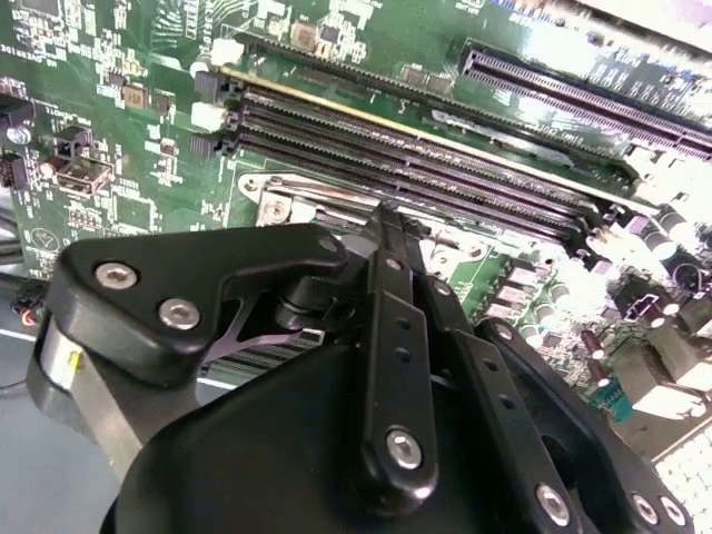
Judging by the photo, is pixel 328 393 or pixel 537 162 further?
pixel 537 162

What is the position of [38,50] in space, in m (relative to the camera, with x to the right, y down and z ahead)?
(-0.106, -0.072, 0.146)

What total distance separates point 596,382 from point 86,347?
0.22 m

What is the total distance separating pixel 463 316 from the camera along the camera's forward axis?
0.12 metres

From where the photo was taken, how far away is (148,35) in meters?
0.14

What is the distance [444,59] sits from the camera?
0.14 m

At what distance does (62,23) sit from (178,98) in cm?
4.0

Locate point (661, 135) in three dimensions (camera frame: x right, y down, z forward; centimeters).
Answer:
(9.9, -4.2, 14.0)

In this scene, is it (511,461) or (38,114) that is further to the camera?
(38,114)

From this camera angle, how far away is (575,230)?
17.1 centimetres

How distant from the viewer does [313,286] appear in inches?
4.14

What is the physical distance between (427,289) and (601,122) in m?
0.08

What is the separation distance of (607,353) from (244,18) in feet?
0.70

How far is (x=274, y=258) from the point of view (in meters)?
0.10

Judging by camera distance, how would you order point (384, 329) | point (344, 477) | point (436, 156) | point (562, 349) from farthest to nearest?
1. point (562, 349)
2. point (436, 156)
3. point (384, 329)
4. point (344, 477)

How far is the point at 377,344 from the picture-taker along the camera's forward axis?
0.266 feet

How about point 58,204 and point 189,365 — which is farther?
point 58,204

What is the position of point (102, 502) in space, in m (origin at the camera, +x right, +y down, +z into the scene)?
(-0.104, 0.098, 0.180)

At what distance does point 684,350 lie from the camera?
0.18 meters

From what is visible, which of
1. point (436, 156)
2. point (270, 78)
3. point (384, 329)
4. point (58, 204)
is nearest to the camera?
point (384, 329)

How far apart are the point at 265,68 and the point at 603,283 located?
16.1cm

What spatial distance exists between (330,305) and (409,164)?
0.07 meters

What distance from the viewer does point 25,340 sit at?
223 mm
